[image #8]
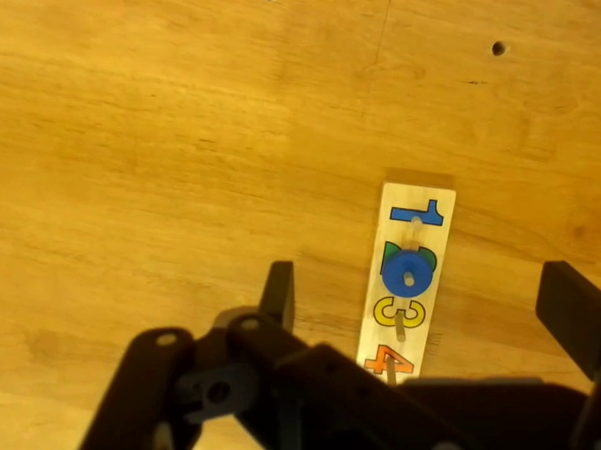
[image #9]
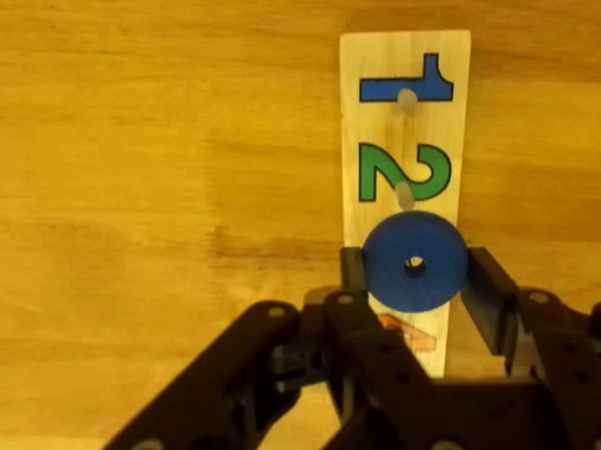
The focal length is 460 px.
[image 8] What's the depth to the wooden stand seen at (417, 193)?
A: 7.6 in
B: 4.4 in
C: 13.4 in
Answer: C
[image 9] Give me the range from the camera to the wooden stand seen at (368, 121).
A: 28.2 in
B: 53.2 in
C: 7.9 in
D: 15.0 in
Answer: C
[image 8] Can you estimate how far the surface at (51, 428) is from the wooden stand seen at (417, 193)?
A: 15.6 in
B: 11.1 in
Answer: A
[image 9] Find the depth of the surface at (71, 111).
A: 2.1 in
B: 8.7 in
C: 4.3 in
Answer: B
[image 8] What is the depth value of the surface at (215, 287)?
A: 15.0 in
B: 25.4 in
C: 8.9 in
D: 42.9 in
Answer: A
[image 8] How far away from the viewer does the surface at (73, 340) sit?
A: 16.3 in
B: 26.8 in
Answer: A
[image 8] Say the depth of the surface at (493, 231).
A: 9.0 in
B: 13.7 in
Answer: B
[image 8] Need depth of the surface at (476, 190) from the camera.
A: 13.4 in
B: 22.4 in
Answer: A
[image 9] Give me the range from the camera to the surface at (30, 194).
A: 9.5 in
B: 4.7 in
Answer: A
